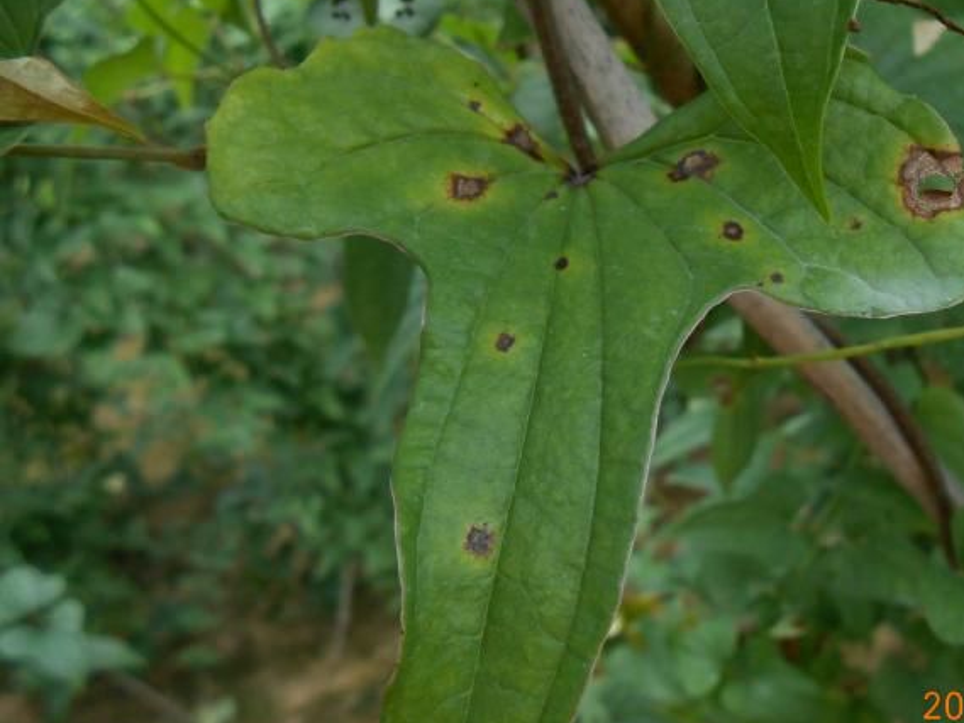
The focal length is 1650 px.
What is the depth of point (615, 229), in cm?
19.2
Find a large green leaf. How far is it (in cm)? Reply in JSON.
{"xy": [561, 336], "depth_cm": 18.3}
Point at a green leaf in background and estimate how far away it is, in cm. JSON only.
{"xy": [375, 290], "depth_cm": 27.0}
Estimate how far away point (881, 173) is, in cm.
18.9
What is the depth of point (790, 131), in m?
0.171
